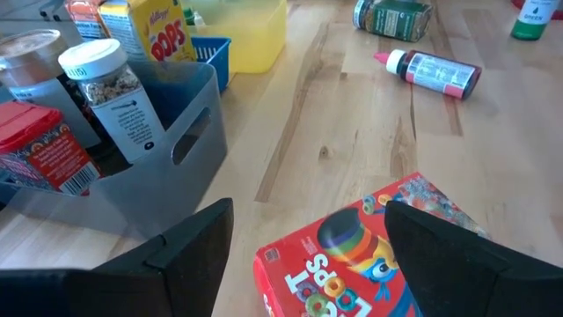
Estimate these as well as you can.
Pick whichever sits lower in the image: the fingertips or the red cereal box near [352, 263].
the red cereal box near [352, 263]

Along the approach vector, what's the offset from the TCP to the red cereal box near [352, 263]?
0.028 meters

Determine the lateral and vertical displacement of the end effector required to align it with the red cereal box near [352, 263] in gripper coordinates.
0.026 meters right, then 0.049 meters down

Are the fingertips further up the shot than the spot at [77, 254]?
yes

